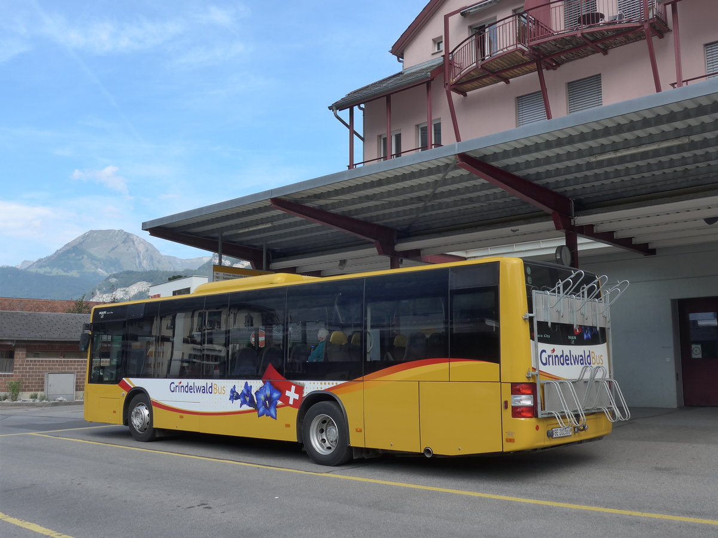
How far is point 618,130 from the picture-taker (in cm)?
1066

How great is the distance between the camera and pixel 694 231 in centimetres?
1630

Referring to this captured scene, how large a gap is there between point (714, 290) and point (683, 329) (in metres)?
1.41

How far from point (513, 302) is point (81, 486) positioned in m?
5.96

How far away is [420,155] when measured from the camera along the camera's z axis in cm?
1236

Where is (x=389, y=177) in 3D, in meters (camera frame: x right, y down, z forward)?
(0.60, -1.82, 13.48)

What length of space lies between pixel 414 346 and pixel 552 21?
1349cm

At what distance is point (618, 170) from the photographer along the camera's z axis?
12664 millimetres

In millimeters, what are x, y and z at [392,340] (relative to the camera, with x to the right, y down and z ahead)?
(465, 1002, 9500)

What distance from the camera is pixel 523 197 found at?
13297mm

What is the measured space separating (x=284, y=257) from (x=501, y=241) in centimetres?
725

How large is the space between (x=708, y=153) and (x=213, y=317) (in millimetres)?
9156

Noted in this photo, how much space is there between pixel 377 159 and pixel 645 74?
834 centimetres

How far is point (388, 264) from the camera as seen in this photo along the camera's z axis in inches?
878

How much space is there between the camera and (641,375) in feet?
58.9

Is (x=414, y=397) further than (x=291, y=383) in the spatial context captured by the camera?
No

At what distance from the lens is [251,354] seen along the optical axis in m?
11.5

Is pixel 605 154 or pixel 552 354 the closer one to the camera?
pixel 552 354

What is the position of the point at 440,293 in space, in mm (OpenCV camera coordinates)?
(1094, 333, 9086)

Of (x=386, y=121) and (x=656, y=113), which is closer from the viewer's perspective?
(x=656, y=113)

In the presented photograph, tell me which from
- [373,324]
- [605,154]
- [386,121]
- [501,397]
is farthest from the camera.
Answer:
[386,121]

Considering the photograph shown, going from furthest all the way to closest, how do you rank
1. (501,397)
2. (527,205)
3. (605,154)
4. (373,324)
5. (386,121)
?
(386,121) > (527,205) > (605,154) > (373,324) > (501,397)

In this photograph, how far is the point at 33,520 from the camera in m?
6.87
